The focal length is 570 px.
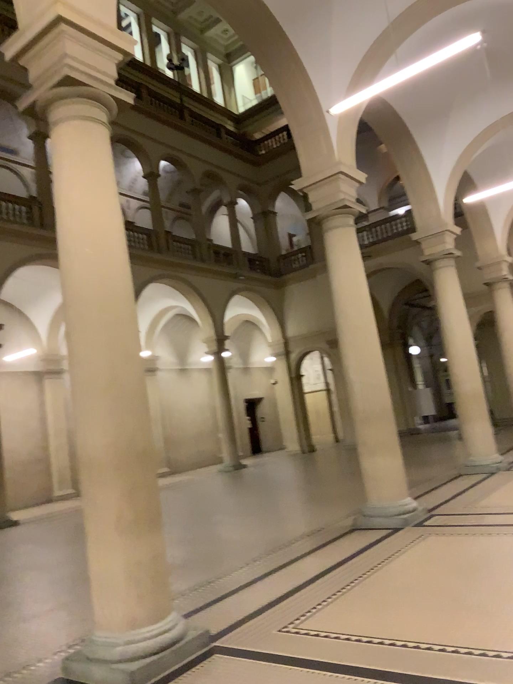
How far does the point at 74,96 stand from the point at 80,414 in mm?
2419

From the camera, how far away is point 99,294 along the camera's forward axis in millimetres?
4062

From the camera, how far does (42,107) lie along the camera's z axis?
4.40 m

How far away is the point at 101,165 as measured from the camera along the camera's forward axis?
428 cm

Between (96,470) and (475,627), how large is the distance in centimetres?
265

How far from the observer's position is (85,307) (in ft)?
13.2

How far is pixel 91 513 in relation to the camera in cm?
387

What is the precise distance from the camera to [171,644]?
3.80m

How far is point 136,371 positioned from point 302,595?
7.43ft

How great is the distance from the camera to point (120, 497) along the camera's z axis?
385 cm

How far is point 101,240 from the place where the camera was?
4.16 meters

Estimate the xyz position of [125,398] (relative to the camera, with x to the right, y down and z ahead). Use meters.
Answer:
(-0.91, 0.45, 4.01)

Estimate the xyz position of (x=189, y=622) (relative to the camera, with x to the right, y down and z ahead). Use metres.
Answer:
(-0.49, 2.16, 4.27)

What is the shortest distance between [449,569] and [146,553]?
257 cm

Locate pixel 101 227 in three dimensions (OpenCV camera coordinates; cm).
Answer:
(-113, -79, 418)

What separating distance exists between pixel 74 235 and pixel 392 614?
352 cm

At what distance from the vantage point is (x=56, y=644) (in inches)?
168
